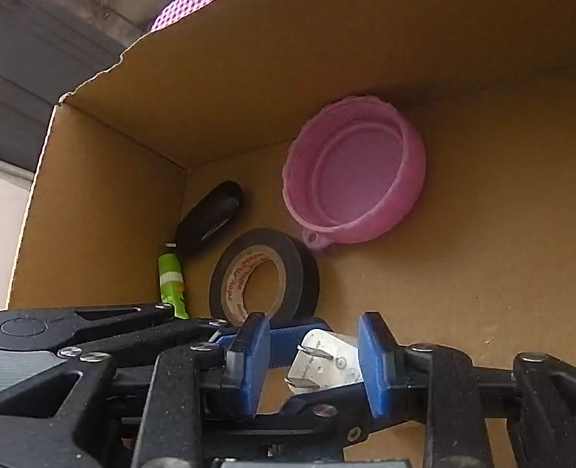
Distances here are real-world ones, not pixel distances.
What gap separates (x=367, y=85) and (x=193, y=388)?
18.3 centimetres

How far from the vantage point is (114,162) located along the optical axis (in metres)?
0.287

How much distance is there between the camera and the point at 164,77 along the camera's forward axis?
24.0 centimetres

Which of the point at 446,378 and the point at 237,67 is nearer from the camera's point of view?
the point at 446,378

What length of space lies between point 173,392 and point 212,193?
0.226 meters

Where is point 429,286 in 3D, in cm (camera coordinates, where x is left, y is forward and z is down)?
(-6.0, 20.9, 2.3)

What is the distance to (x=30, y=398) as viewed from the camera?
0.240 ft

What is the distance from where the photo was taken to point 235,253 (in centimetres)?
27.0

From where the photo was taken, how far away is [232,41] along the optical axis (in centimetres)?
21.0

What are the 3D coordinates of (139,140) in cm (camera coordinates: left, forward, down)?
(9.2, 30.0, -5.7)

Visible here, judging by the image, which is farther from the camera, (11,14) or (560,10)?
(11,14)

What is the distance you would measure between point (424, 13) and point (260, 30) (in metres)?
0.069

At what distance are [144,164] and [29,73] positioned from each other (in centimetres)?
93.9

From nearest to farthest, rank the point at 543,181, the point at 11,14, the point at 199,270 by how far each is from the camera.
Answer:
the point at 543,181 → the point at 199,270 → the point at 11,14

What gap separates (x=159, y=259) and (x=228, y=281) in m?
0.064

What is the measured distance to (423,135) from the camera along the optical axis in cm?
23.2

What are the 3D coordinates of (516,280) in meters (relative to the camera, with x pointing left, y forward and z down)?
(-0.091, 0.186, 0.019)

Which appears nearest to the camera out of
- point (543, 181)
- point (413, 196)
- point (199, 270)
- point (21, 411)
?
point (21, 411)

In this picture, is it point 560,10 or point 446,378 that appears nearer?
point 446,378

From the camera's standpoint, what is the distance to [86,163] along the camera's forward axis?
273mm

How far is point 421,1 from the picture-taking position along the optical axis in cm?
17.1

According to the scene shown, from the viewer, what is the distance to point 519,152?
200 mm

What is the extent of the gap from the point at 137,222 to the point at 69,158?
59 millimetres
